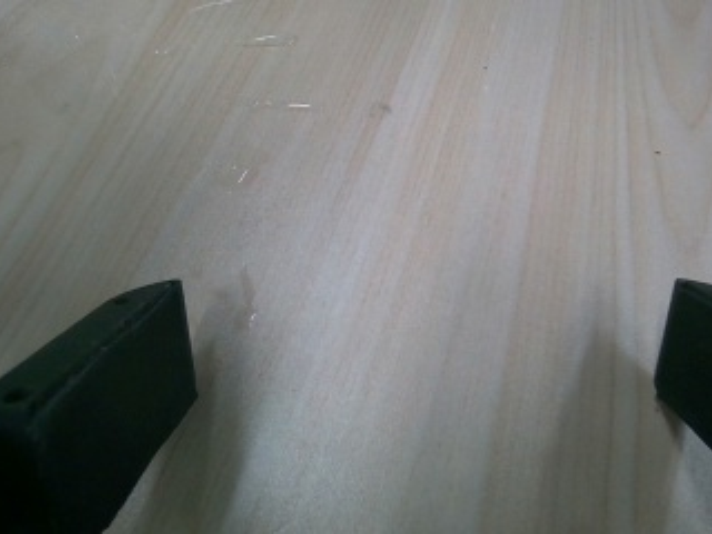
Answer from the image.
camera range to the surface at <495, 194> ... 0.116 m
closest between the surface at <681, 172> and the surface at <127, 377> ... The surface at <127, 377>
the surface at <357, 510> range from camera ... 0.086 m
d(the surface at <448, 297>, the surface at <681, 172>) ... 0.071 m
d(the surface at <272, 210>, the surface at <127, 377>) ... 0.058 m
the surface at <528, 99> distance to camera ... 0.130 m
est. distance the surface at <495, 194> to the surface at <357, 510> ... 0.076 m
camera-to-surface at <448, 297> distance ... 0.104 m
